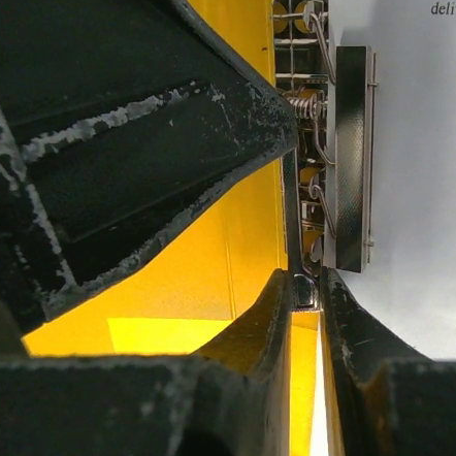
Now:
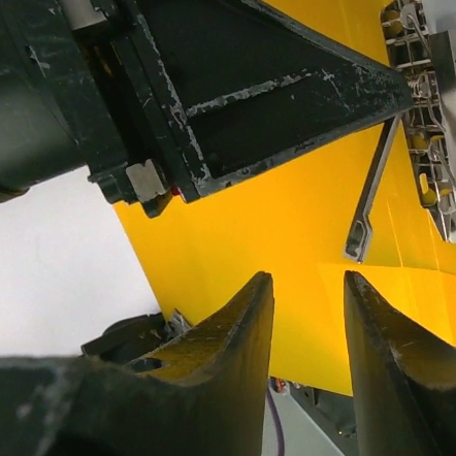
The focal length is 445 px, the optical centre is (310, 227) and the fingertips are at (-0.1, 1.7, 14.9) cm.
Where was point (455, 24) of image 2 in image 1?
[368, 39]
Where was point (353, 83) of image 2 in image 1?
[245, 109]
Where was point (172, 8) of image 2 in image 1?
out of view
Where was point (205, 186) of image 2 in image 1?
[64, 303]
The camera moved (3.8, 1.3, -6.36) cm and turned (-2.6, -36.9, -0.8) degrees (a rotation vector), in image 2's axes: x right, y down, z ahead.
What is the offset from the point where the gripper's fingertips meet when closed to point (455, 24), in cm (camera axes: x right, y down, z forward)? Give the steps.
Same point in image 1: (368, 39)
Lens distortion: small
Corrected for the turn = (368, 39) rotated by (2.6, 36.9, 0.8) degrees = (757, -63)
Parallax in x = 757 - 455 = 302 px
Pixels from centre = 757 - 310 = 447 px
Depth = (focal length * move right - pixels from centre * move ahead) / parallax = (445 * 3.8 - 447 * (-6.36)) / 302 = (1691 - (-2842.92)) / 302 = 4533.92 / 302 = 15.0 cm
Right of the camera = (x - centre x) * depth / focal length = (455 - 310) * 15.0 / 445 = 4.9 cm
Down from the camera = (y - centre y) * depth / focal length = (24 - 227) * 15.0 / 445 = -6.8 cm
From the fingertips = (right, down, depth) - fingertips = (4.9, -6.8, 15.0) - (-0.1, 1.7, 14.9) = (5.0, -8.5, 0.1) cm
Is that point where the fingertips would close? no
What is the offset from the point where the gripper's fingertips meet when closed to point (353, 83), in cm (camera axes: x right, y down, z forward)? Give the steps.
Same point in image 1: (245, 109)
Lens distortion: small
Corrected for the turn = (245, 109) rotated by (2.6, 36.9, 0.8) degrees = (556, 71)
Parallax in x = 556 - 353 = 203 px
Pixels from centre = 556 - 310 = 246 px
Depth = (focal length * move right - pixels from centre * move ahead) / parallax = (445 * 3.8 - 246 * (-6.36)) / 203 = (1691 - (-1564.56)) / 203 = 3255.56 / 203 = 16.0 cm
Right of the camera = (x - centre x) * depth / focal length = (353 - 310) * 16.0 / 445 = 1.5 cm
Down from the camera = (y - centre y) * depth / focal length = (83 - 227) * 16.0 / 445 = -5.2 cm
From the fingertips = (right, down, depth) - fingertips = (1.5, -5.2, 16.0) - (-0.1, 1.7, 14.9) = (1.6, -6.9, 1.1) cm
Is that point where the fingertips would close? no
